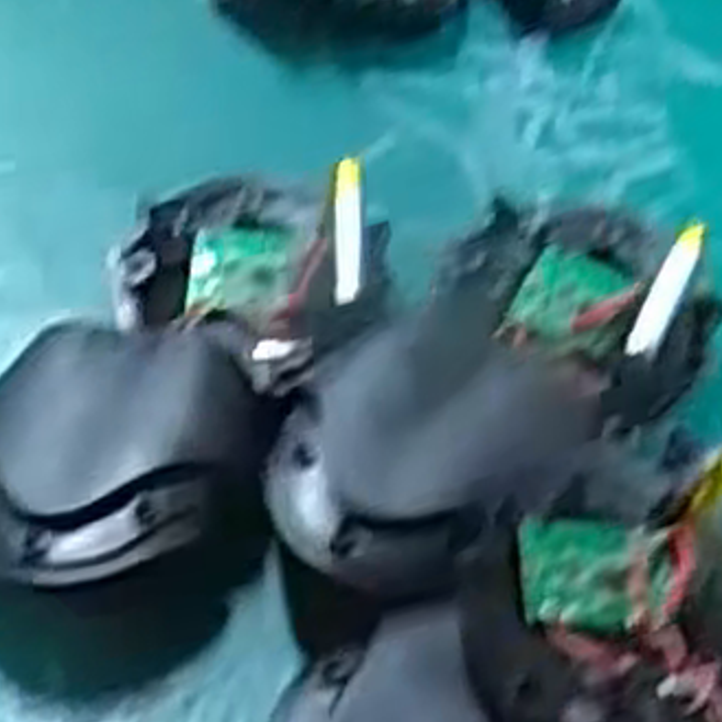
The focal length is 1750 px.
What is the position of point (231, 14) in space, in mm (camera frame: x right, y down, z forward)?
(-31, -82, 423)

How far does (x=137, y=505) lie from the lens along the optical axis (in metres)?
0.29

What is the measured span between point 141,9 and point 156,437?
0.16 meters

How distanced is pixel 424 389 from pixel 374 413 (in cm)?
1.2

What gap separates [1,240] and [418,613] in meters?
0.14

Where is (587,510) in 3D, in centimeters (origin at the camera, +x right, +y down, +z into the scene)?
(3.8, 2.5, 29.5)

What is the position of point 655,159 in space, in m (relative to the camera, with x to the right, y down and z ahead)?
(0.065, -0.044, 0.399)

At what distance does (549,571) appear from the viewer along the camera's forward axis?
284 mm

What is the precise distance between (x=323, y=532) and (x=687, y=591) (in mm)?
60

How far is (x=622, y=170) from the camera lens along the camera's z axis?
39.7cm

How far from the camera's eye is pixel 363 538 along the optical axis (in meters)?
0.29

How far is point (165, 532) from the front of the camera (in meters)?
0.29

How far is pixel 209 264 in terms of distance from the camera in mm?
355

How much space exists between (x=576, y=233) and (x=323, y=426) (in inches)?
3.33

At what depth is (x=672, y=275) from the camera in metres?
0.34

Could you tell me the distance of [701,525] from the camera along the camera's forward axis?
28.3 centimetres

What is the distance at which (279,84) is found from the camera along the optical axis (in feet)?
1.34
